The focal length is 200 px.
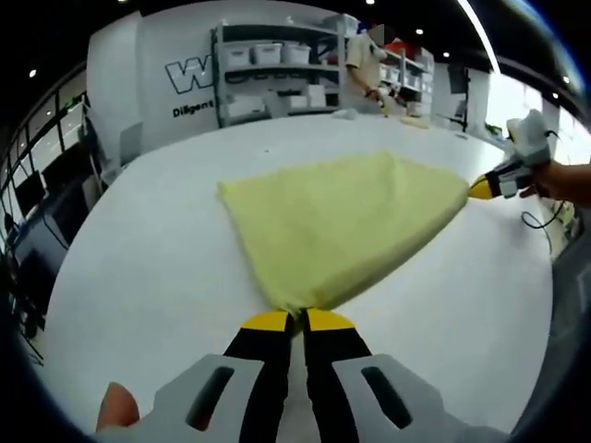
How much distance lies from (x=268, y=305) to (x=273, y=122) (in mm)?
882

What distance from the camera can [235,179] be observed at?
0.31 m

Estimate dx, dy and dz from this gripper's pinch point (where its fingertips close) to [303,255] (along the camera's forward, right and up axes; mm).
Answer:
(37, 5, 22)

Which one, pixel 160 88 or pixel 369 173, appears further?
pixel 160 88

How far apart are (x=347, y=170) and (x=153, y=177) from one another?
442 mm

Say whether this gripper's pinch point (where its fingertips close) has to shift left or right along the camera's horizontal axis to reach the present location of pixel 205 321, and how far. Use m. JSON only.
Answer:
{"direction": "left", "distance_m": 0.067}

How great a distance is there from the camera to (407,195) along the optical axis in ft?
0.75

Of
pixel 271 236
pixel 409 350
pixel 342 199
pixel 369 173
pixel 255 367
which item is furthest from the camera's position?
pixel 369 173

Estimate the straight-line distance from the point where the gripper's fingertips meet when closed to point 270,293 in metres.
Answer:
0.02

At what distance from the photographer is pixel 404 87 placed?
2528 millimetres

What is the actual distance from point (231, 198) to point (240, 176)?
3.43 inches

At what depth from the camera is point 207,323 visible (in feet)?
0.39

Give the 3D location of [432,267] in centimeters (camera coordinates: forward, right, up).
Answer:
(14.6, 12.1, -4.2)

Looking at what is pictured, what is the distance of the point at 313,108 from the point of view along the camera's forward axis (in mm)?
2108

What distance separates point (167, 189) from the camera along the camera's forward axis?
30.7 centimetres

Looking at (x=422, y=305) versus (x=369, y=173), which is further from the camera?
(x=369, y=173)

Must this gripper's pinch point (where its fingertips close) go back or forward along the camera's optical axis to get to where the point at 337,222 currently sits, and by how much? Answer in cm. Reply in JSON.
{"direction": "forward", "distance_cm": 7.0}

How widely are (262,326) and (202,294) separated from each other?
81mm

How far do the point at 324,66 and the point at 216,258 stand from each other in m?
2.46

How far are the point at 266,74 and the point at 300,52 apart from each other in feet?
2.21

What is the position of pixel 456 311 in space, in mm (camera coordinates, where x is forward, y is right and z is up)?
(106, 125, -72)

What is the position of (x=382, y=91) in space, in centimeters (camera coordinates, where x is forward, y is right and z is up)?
(105.4, 57.3, 89.2)

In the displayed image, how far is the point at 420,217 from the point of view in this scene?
0.19m

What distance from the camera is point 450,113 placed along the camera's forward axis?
10.843ft

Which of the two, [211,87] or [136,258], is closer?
[136,258]

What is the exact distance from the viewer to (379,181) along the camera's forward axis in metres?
0.27

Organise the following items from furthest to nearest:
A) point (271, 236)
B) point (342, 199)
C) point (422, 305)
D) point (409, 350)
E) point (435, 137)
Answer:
point (435, 137) → point (342, 199) → point (271, 236) → point (422, 305) → point (409, 350)
